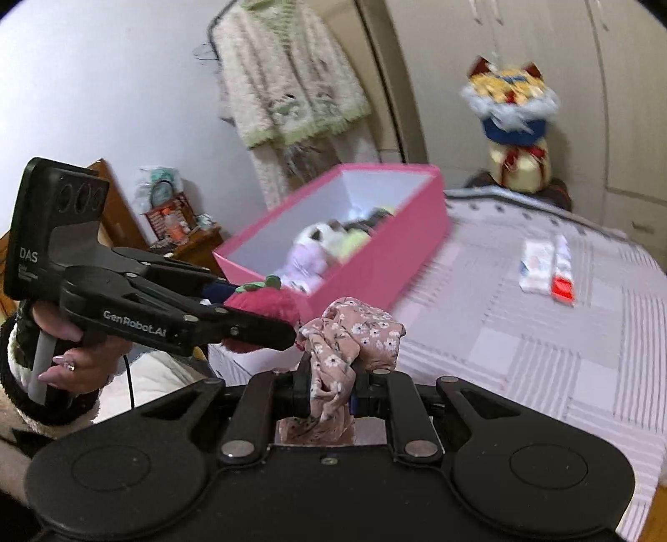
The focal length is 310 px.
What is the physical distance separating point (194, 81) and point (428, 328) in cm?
170.9

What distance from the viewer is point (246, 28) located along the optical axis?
2.697 feet

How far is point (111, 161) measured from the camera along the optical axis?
1178 millimetres

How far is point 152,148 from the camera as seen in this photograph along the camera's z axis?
1294 mm

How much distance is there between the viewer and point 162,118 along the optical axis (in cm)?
126.1

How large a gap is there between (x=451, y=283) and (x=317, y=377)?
33.3cm

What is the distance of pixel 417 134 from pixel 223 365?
131.4 cm

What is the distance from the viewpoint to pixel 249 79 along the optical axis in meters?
0.910

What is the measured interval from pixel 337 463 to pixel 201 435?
0.034 metres

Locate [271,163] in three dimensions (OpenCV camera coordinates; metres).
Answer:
(-0.231, -0.504, 1.149)

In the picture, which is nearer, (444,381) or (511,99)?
(444,381)

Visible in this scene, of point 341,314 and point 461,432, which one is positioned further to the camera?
point 341,314

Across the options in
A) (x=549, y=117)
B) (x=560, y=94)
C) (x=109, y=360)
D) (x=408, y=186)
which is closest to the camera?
(x=109, y=360)

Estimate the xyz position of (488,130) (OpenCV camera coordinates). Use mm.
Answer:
(439, -439, 692)

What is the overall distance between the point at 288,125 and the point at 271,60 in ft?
0.923

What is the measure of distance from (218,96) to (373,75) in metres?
0.869

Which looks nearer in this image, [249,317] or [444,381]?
[444,381]

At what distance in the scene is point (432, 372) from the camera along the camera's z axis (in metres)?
0.305

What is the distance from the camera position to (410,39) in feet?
2.658

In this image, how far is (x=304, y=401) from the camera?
9.7 cm

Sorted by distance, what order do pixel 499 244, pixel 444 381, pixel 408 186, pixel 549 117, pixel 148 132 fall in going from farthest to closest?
pixel 148 132 → pixel 549 117 → pixel 408 186 → pixel 499 244 → pixel 444 381

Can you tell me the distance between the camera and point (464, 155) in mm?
1013

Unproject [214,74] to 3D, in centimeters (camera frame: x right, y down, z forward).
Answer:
(-63.3, -119.3, 132.9)
